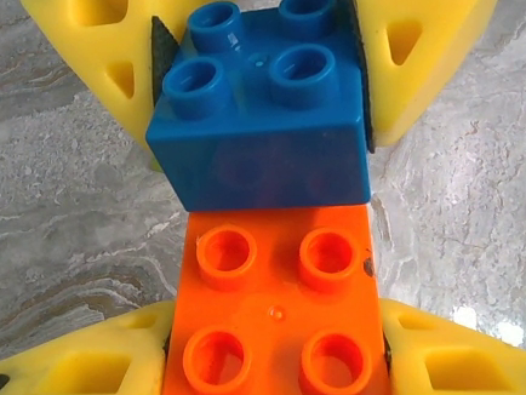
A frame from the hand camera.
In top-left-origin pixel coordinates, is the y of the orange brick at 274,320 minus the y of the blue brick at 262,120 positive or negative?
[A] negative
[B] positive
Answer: B
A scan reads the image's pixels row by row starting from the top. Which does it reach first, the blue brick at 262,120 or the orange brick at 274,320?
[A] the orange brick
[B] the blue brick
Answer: B
